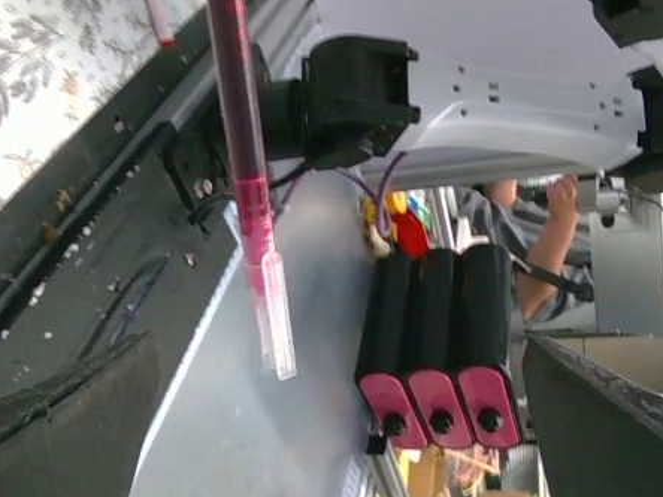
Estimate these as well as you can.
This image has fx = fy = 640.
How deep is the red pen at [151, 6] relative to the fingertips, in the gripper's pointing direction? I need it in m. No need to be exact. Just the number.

0.33

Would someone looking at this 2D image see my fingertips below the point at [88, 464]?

no

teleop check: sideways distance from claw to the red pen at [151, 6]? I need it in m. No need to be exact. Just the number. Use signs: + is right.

-0.13

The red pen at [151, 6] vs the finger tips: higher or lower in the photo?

higher

